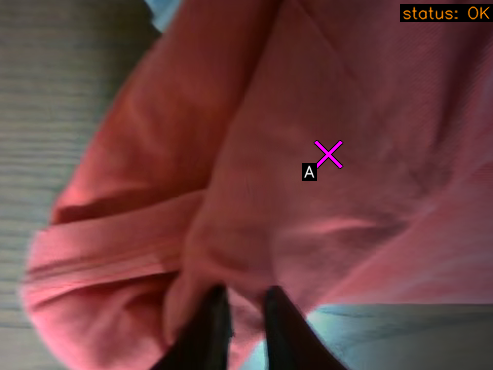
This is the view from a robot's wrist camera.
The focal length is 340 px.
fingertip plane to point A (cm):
1.7
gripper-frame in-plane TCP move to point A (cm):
2.4 right / 3.9 up
